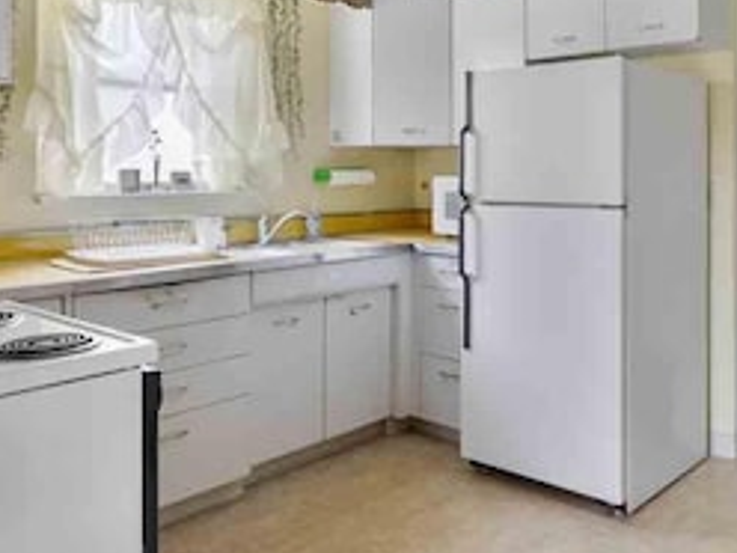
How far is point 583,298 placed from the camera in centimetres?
263

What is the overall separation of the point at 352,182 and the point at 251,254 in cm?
91

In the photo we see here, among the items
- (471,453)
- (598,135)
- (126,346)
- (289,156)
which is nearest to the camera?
(126,346)

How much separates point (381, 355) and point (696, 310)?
1.37 meters

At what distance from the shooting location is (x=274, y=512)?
2924 mm

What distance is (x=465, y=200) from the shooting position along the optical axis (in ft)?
9.63

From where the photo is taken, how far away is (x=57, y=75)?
296 centimetres

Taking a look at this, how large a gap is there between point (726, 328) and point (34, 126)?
278cm

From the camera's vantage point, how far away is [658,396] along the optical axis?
273 cm

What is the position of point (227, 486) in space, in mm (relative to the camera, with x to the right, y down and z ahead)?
(-449, 706, 3009)

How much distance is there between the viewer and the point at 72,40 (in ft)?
9.72

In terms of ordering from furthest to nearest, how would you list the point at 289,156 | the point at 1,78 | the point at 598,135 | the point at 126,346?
the point at 289,156
the point at 598,135
the point at 126,346
the point at 1,78

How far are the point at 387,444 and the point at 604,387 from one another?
3.84ft

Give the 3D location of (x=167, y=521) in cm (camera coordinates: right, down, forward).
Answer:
(-62, 78, 290)

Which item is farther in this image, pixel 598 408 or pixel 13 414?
pixel 598 408

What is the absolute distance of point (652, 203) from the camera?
8.55 feet

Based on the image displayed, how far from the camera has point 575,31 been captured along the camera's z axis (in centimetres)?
302

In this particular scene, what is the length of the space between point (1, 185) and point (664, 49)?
2.54m

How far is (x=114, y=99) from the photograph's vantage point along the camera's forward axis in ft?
10.3

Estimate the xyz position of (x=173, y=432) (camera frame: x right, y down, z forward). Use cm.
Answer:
(-60, 48, 282)

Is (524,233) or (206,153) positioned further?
(206,153)

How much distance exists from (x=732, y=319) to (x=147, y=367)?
2.38m

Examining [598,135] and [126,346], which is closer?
[126,346]
